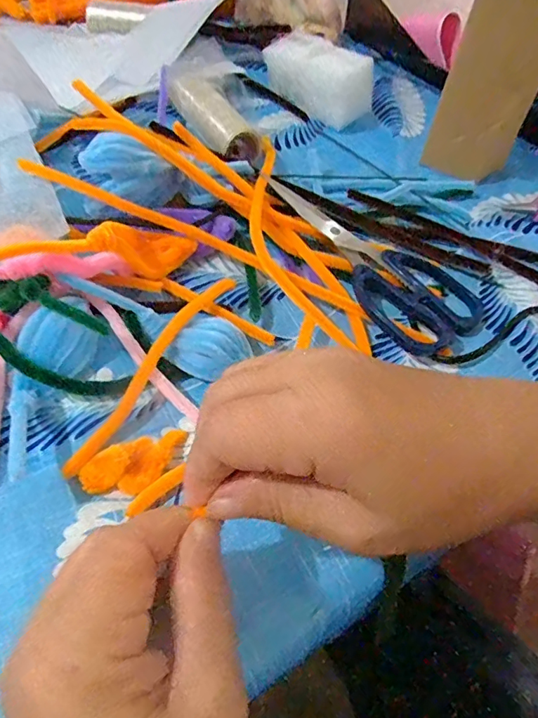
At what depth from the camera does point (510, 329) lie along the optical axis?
30.3 centimetres

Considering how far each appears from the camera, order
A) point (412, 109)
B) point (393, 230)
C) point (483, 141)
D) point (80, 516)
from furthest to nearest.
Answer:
point (412, 109) → point (483, 141) → point (393, 230) → point (80, 516)

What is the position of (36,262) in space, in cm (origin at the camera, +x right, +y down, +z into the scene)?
(-12.6, -5.3, 26.5)

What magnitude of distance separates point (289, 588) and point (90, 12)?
1.997 ft

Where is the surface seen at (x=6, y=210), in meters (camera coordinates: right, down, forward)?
(-0.172, -0.098, 0.321)

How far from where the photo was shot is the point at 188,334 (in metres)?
0.269

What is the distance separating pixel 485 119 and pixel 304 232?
19.0 cm

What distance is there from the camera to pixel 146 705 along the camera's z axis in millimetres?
129

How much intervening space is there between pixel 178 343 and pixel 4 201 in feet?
0.547

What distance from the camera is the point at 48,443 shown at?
241mm

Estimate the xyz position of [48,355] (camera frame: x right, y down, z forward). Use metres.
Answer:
(-0.115, -0.002, 0.256)

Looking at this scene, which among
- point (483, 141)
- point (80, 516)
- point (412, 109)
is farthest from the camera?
point (412, 109)

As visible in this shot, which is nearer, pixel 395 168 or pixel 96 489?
pixel 96 489

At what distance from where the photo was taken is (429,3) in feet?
1.833

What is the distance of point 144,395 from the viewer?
0.264 m

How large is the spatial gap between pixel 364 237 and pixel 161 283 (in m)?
0.143

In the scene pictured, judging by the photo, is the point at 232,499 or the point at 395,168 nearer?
the point at 232,499

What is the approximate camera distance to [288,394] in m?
0.147

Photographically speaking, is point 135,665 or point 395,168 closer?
point 135,665

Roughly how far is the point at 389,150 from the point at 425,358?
9.17 inches

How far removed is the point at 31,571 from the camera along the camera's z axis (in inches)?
8.18

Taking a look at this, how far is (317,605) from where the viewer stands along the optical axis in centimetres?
21.0

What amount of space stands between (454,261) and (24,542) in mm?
306
